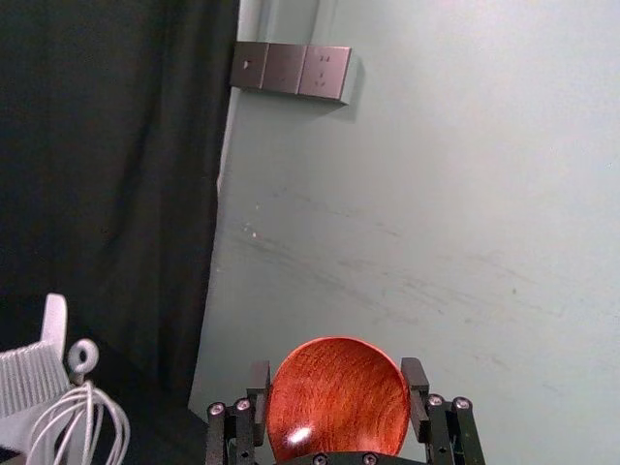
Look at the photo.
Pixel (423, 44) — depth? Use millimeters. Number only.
605

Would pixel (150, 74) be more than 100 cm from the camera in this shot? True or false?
False.

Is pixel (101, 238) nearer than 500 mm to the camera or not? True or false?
False.

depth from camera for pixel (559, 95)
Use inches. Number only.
20.3

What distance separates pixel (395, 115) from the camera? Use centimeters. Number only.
63.7

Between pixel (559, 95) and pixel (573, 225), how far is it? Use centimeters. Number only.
17.9

